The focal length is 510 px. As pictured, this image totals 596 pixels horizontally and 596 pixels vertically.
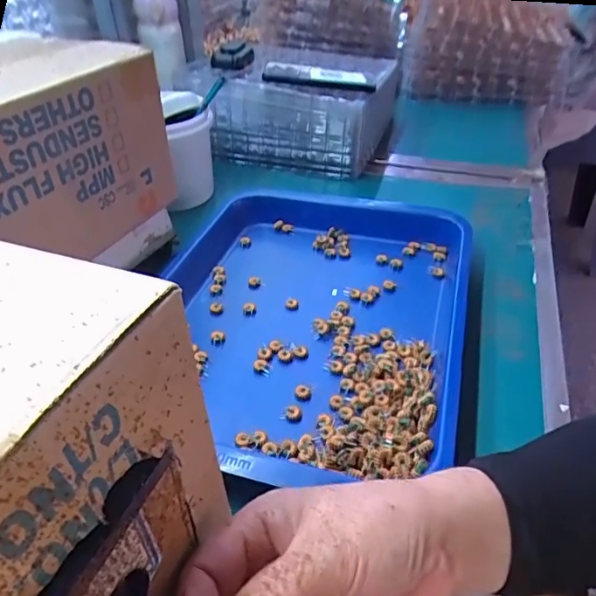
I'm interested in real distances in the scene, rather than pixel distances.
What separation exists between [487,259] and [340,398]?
262 millimetres

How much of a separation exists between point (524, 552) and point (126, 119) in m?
0.455

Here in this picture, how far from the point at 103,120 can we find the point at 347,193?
0.396 m

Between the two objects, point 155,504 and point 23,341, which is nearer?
point 23,341

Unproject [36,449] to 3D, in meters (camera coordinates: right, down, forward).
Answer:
(-0.068, 0.039, 0.132)

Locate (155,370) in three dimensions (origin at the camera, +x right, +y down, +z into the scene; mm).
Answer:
(-49, 25, 174)

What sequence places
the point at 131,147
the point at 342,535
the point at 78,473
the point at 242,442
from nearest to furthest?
the point at 78,473 → the point at 342,535 → the point at 242,442 → the point at 131,147

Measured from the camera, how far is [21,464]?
129 millimetres

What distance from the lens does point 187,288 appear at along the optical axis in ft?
1.833

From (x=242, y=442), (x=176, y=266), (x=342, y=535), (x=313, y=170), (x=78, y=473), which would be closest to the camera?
(x=78, y=473)

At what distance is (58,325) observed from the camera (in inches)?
6.30

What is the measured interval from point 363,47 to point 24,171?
888 mm

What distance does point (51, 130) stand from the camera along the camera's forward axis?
1.319 ft

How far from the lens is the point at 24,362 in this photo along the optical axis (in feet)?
0.481

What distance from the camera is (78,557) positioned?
15.1 centimetres

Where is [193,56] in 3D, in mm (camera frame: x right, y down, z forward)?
(-162, -375, 789)

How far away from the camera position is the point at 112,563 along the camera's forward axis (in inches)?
6.31

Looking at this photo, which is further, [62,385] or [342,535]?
[342,535]

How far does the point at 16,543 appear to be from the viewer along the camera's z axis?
0.428 ft

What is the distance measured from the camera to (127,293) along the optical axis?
17.3 centimetres

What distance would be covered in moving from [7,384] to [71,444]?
24 mm

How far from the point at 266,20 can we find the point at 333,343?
0.874 meters

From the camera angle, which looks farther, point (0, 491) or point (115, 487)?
point (115, 487)
